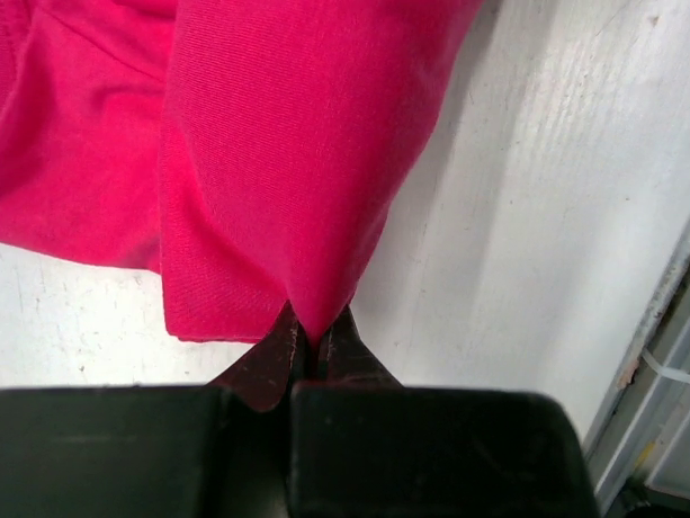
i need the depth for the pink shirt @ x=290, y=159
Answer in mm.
116mm
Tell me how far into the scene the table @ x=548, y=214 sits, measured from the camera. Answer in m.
0.173m
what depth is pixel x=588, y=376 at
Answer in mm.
194mm
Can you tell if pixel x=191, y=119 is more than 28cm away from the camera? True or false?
false
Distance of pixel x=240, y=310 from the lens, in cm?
15.1cm
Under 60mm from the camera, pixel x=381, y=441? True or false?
true
